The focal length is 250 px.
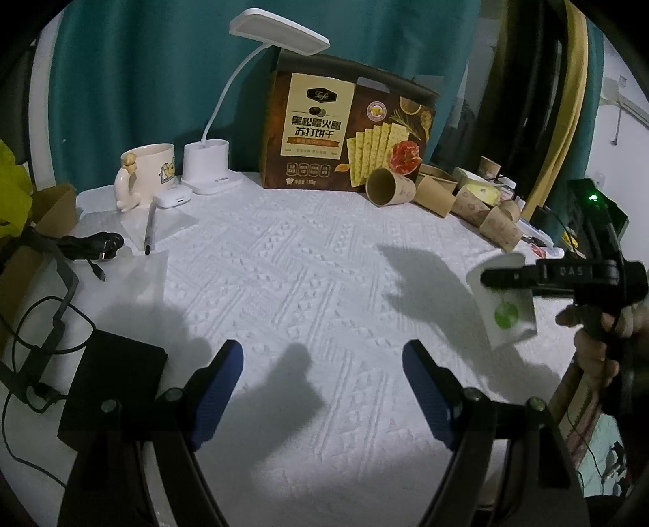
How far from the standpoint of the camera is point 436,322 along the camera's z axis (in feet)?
0.804

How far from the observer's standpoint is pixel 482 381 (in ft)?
0.631

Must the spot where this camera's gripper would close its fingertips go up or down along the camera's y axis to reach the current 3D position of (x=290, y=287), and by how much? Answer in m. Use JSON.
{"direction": "up", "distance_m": 0.024}

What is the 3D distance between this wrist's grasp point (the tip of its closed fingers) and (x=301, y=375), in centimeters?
6.3

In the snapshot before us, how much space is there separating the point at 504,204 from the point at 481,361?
541mm

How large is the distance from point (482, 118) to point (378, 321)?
4.634 feet

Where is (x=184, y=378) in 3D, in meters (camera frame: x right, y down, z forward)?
(-0.100, 0.075, 0.151)

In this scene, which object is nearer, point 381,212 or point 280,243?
point 280,243

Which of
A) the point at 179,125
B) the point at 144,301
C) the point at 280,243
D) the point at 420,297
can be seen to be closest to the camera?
the point at 144,301

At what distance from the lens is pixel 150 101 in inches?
12.05

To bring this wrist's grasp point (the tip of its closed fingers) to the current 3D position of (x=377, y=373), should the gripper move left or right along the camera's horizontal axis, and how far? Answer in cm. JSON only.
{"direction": "right", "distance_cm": 4.6}

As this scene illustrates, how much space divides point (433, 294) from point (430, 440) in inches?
6.99

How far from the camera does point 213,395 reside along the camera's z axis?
0.230 feet

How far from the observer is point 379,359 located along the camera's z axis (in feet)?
0.653

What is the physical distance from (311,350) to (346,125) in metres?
0.376

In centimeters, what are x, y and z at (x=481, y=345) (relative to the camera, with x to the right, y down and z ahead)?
(17.8, 7.7, 22.9)

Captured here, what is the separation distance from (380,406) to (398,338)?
2.84 inches

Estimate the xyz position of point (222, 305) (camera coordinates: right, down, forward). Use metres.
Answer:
(-0.089, 0.027, 0.211)

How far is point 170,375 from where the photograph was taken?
15.0cm

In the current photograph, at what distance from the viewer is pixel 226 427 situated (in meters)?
0.134

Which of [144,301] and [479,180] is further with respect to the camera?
[479,180]

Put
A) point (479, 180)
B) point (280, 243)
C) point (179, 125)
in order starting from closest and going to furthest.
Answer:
point (280, 243)
point (179, 125)
point (479, 180)

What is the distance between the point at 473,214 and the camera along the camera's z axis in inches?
18.29

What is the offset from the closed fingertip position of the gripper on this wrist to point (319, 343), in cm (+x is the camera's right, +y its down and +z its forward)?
(-0.2, 2.1, 7.1)

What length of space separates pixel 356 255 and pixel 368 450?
0.225m

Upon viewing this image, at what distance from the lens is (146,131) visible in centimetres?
34.3
